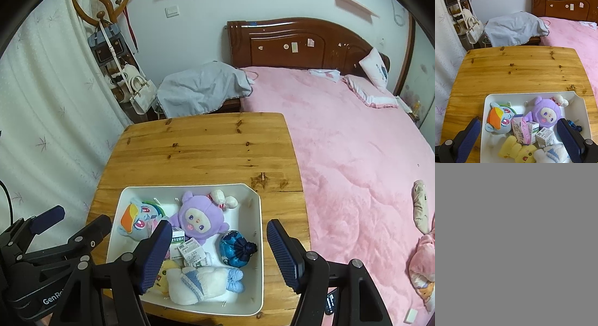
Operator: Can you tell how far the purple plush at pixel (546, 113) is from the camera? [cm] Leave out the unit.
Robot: 29.3
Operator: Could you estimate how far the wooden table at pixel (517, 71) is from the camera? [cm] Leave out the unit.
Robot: 48.2
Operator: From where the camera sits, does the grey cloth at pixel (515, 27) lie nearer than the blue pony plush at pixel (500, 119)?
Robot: No
